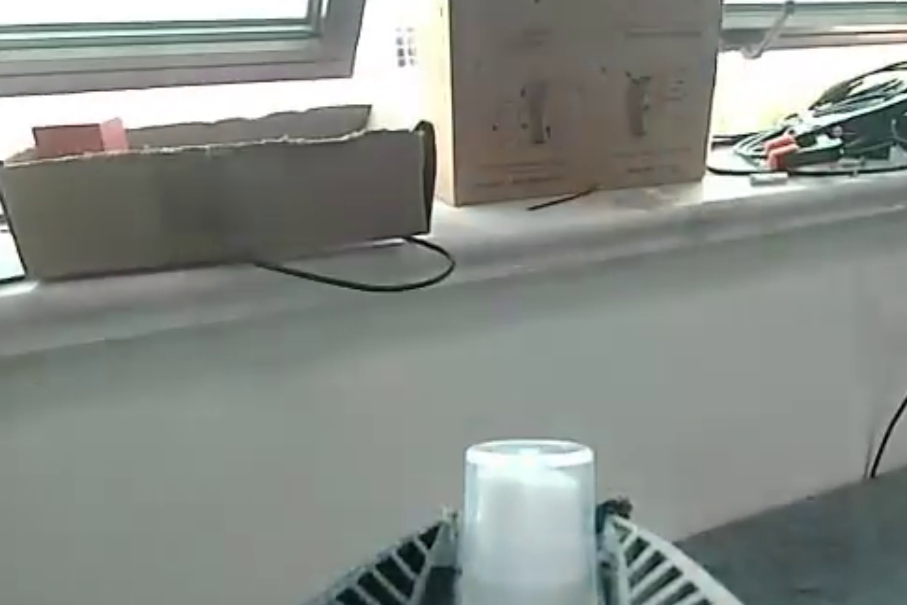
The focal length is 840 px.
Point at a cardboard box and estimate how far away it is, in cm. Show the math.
Pixel: (282, 185)
Opposite edges: (7, 216), (434, 170)
Size in pixels = √((434 - 7)² + (216 - 170)²) = 429 px
Actual size ≈ 18.0 cm
Distance from the camera = focal length × actual size / size in pixels = 840 × 18.0 / 429 = 35.2 cm
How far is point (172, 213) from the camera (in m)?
0.36
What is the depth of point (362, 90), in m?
0.87
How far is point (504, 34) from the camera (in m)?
0.47
